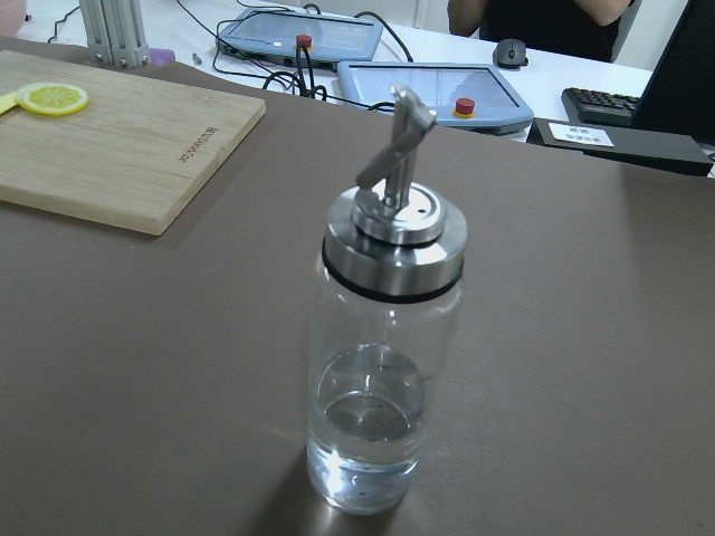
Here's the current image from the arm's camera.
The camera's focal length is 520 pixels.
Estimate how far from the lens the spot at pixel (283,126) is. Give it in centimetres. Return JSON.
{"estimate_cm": 56.9}
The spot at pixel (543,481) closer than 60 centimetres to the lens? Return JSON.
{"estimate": true}
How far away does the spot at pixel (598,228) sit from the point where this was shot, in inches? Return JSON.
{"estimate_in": 18.9}
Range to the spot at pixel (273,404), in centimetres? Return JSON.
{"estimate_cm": 31.0}
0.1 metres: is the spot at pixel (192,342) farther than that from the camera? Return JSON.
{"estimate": true}
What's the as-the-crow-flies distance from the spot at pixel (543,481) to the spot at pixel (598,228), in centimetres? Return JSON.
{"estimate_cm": 27.5}
